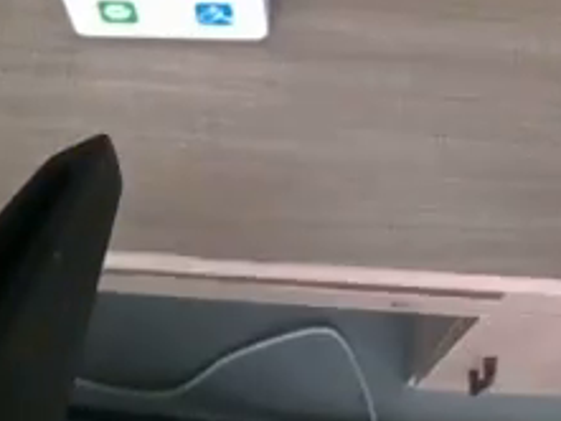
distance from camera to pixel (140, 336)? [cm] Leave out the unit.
106.6
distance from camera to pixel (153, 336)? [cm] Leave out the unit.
106.6
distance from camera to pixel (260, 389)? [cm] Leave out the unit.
104.7
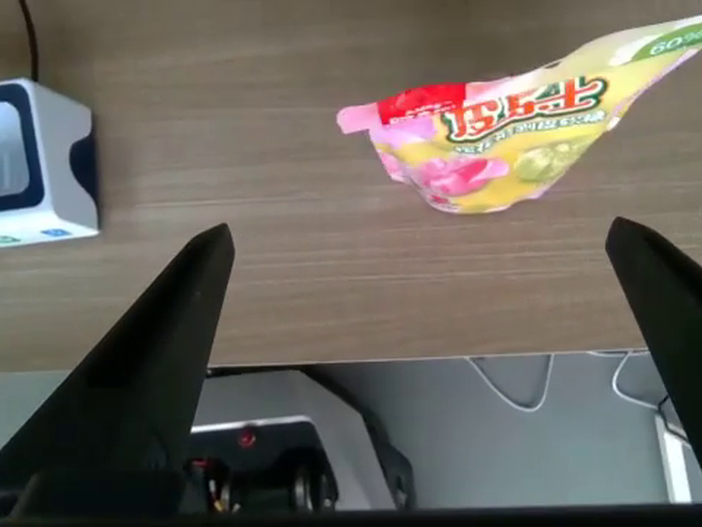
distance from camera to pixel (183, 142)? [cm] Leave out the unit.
40.0
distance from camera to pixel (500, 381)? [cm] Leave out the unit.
103.7
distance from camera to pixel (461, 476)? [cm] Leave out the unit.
101.6
